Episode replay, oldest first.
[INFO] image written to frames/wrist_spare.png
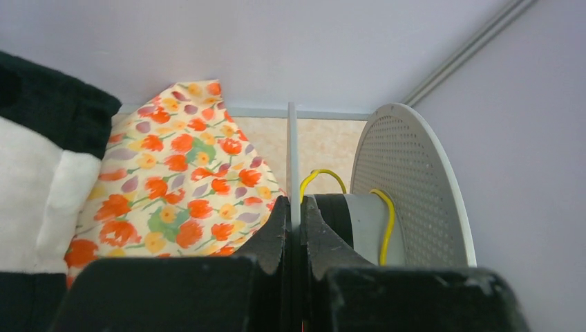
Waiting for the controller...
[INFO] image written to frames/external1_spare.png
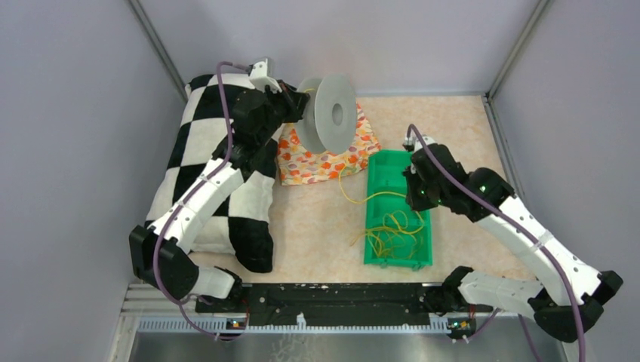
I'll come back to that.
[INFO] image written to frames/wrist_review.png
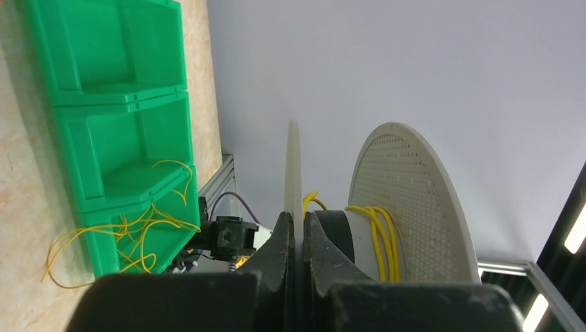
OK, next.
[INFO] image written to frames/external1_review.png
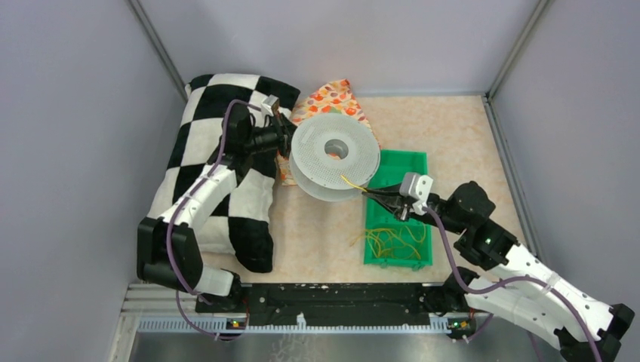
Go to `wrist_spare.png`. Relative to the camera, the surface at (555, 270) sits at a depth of 62.0 cm.
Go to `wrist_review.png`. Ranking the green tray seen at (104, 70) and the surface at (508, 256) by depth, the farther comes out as the surface at (508, 256).
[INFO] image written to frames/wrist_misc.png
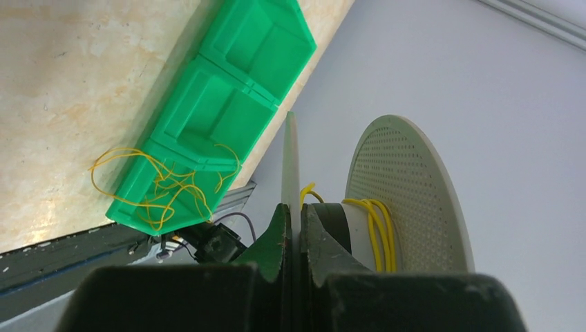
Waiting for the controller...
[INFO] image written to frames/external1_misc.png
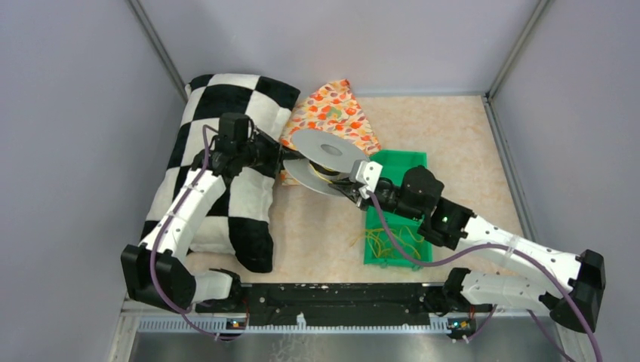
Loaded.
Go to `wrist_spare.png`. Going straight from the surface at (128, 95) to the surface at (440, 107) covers 74.4 cm.
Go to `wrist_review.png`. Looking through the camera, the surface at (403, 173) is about 15.7 cm away.
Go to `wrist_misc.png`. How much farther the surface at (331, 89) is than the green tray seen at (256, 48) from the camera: 34.4 cm.
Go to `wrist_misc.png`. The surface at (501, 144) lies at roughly 72.9 cm from the camera.
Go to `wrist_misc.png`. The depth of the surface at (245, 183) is 85.5 cm.
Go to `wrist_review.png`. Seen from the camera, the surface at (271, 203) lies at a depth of 97.3 cm.
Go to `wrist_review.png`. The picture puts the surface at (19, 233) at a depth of 30.1 cm.
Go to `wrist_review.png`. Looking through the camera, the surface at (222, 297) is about 3.4 cm away.
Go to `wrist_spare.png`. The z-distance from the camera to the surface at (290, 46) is 55.2 cm.
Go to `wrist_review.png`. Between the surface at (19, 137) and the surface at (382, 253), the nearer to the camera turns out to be the surface at (382, 253).
